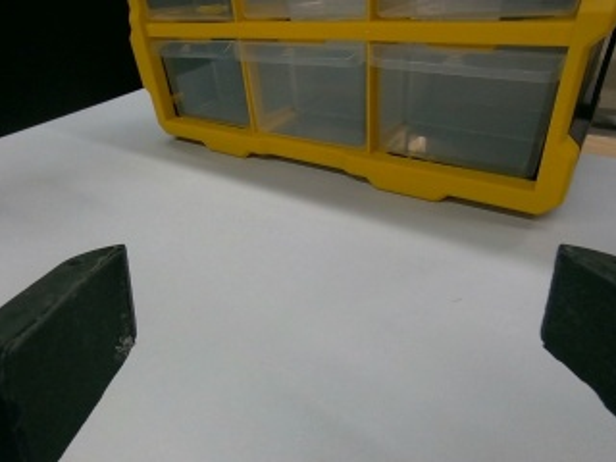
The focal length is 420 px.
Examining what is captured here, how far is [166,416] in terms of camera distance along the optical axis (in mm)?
181

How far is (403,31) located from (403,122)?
0.204 feet

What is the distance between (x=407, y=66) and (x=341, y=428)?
0.721ft

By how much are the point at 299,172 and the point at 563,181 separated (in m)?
0.20

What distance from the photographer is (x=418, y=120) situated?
299 mm

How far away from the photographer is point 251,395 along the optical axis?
0.610 ft

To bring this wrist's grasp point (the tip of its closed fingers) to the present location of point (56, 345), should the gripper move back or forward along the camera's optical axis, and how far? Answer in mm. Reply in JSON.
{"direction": "back", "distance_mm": 44}

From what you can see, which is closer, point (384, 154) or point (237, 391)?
point (237, 391)

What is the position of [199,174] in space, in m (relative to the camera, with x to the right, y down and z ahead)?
(-0.101, -0.053, 0.386)

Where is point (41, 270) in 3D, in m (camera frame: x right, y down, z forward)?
(-0.182, 0.027, 0.281)

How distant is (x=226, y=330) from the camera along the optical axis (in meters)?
0.22

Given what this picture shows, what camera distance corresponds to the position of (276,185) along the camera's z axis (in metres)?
0.35

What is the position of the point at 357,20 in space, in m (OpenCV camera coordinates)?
(0.033, -0.144, 0.284)

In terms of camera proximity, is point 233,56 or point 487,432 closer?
point 487,432

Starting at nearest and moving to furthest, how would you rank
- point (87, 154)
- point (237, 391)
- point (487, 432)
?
point (487, 432)
point (237, 391)
point (87, 154)

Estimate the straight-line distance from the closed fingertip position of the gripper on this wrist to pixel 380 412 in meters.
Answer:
0.10

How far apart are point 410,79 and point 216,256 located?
7.01 inches

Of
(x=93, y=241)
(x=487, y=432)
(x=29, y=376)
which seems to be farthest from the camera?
(x=93, y=241)

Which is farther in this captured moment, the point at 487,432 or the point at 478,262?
the point at 478,262

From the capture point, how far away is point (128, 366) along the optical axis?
205 mm

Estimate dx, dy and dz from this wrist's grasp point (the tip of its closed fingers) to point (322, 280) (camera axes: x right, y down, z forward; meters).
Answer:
(0.002, 0.022, 0.134)

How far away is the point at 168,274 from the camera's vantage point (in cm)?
26.5

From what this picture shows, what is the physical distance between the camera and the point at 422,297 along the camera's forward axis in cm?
22.6

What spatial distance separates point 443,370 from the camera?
0.19 metres

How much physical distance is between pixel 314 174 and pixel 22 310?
307 millimetres

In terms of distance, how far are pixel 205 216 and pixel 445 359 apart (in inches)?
8.02

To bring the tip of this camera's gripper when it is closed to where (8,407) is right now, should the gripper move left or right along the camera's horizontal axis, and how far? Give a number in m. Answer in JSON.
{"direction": "left", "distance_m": 0.049}
